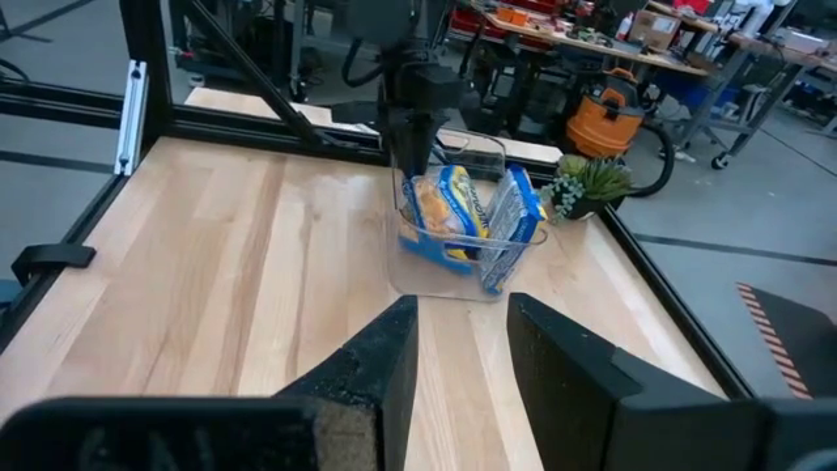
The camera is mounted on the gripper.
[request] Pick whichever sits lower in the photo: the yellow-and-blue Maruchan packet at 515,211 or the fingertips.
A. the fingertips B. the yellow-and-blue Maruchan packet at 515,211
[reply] A.
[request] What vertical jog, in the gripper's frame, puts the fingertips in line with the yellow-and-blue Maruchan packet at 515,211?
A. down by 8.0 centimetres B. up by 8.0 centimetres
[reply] A.
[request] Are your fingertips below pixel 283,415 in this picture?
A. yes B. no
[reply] B.
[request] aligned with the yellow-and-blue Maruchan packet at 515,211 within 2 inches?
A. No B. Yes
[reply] A.
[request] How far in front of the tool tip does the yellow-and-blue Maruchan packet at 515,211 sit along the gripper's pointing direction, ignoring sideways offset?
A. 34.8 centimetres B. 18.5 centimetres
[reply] A.
